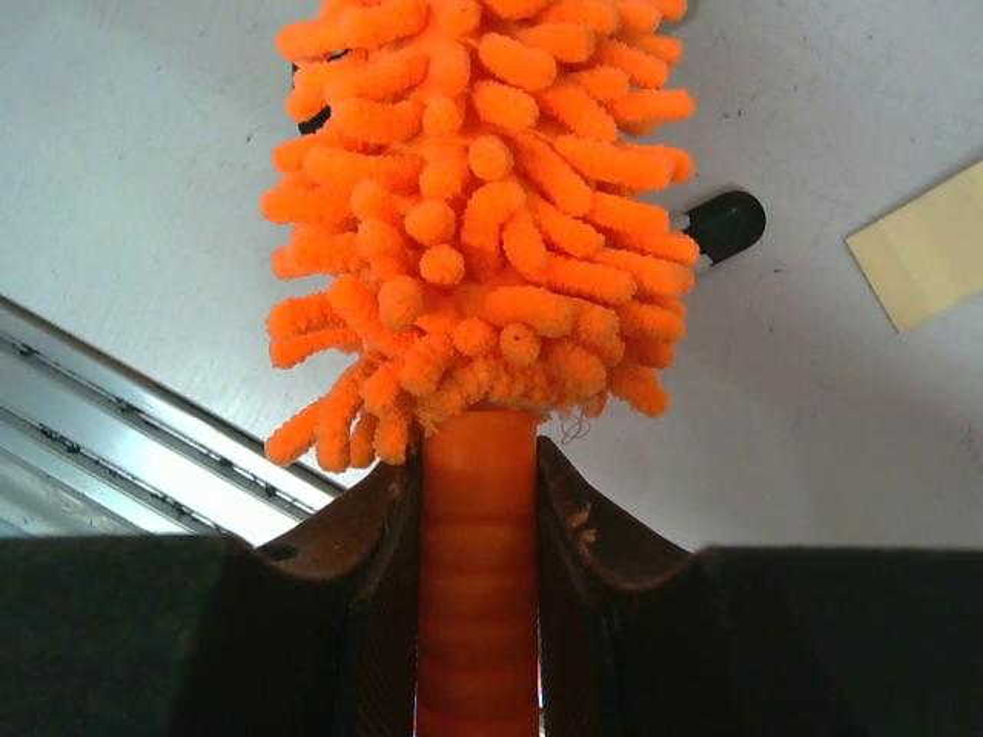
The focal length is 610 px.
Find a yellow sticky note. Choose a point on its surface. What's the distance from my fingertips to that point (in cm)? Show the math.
Where the fingertips would meet: pixel (483, 446), depth ≈ 14.9 cm
Yellow sticky note: pixel (919, 257), depth ≈ 27.5 cm
Forward = object depth - fingertip depth = 27.5 - 14.9 = 12.6 cm
Right of the fingertips ≈ 19.8 cm
Down from the fingertips ≈ -7.1 cm
Straight-line distance = √(forward² + right² + down²) = √(12.6² + 19.8² + (-7.1)²) = 24.5 cm
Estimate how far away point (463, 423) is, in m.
0.12
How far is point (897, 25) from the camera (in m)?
0.28
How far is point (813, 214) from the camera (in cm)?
28.1
